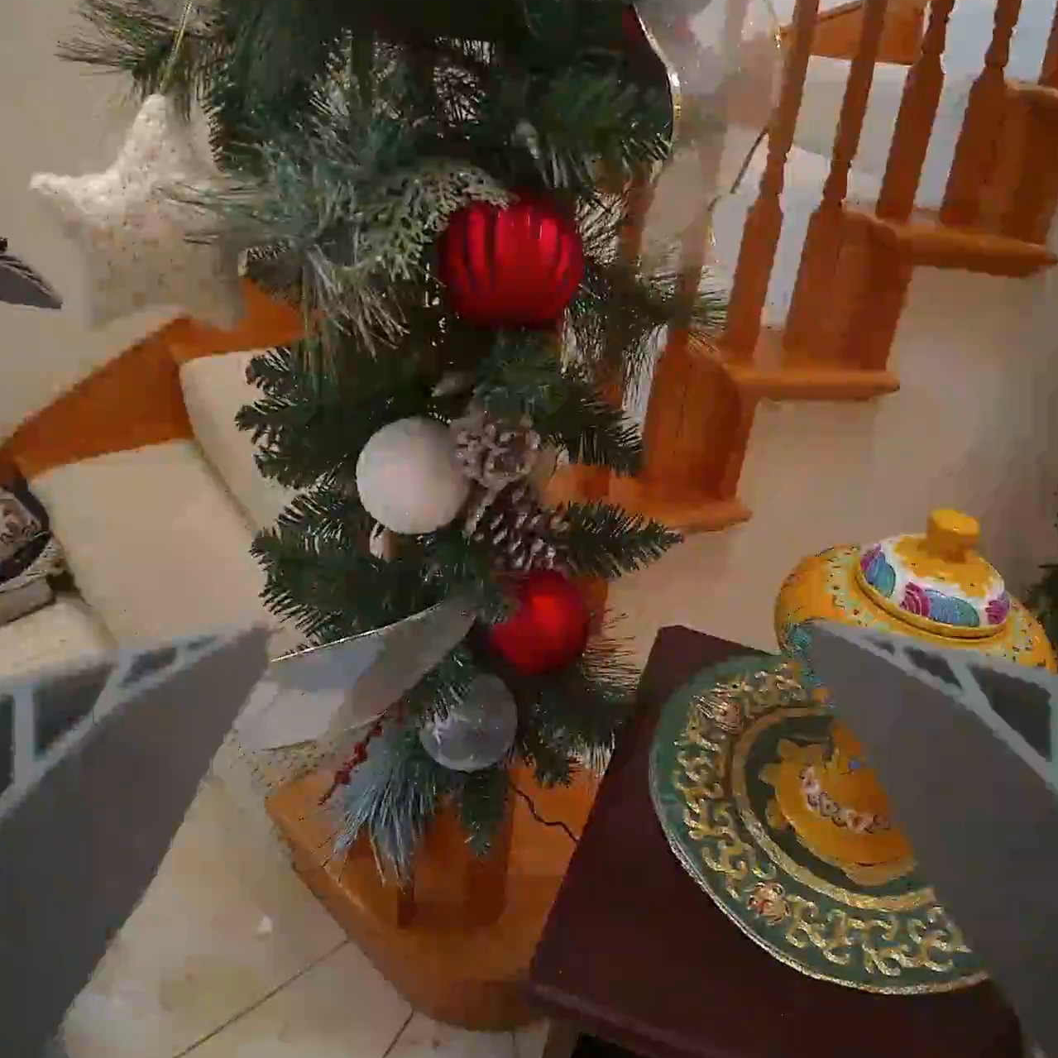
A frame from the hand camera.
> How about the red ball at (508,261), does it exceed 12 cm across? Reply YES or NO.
NO
